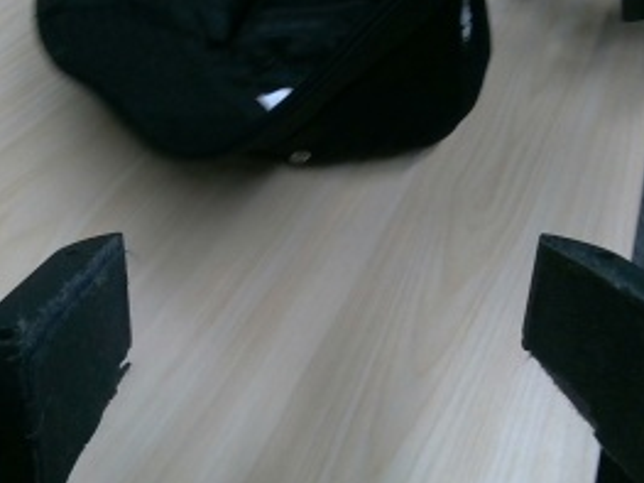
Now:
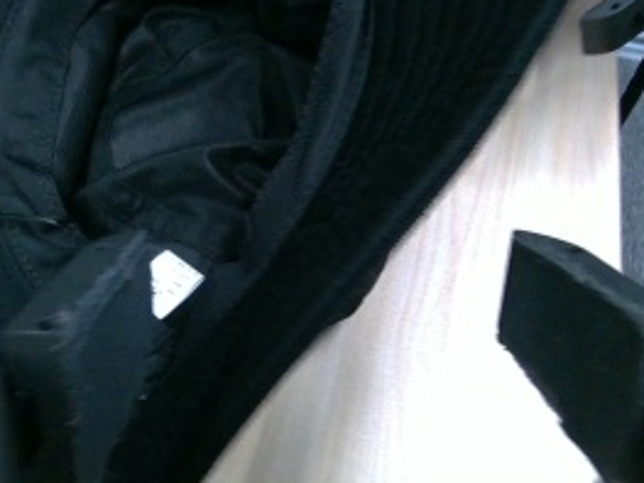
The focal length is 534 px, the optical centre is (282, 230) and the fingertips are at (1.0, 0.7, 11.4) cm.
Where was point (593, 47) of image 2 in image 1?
[630, 14]
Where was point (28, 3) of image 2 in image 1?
out of view
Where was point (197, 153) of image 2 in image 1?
[322, 35]
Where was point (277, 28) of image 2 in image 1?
out of view
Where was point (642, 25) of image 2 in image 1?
out of view
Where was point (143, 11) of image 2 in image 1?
out of view
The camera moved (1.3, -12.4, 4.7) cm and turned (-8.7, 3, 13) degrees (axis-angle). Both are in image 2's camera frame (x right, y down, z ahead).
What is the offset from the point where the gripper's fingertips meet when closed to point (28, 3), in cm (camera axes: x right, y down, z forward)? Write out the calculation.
Same point in image 1: out of view, so can't triangulate
Depth ≈ 24.4 cm
Right of the camera ≈ -11.7 cm
Down from the camera ≈ -10.5 cm
From the fingertips = (right, down, depth) - fingertips = (-11.7, -10.5, 24.4) - (1.0, 0.7, 11.4) = (-12.7, -11.2, 13.0) cm
Is that point where the fingertips would close? no
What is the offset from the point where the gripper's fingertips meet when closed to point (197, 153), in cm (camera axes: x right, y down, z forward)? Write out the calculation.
Same point in image 1: (322, 35)
Lens distortion: small
Without the rotation = (322, 35) rotated by (8.7, -3, -13) degrees = (238, -63)
Parallax in y = -63 - 153 = -216 px
Pixels from centre = -63 - 230 = -293 px
Depth = (focal length × move down - pixels from centre × move ahead) / parallax = (534 × (-12.4) - (-293) × 4.7) / (-216) = (-6621.6 - (-1377.1)) / (-216) = -5244.5 / (-216) = 24.3 cm
Right of the camera = (x - centre x) × depth / focal length = (197 - 282) × 24.3 / 534 = -3.9 cm
Down from the camera = (y - centre y) × depth / focal length = (153 - 230) × 24.3 / 534 = -3.5 cm
From the fingertips = (right, down, depth) - fingertips = (-3.9, -3.5, 24.3) - (1.0, 0.7, 11.4) = (-4.9, -4.2, 12.9) cm
Is that point where the fingertips would close? no
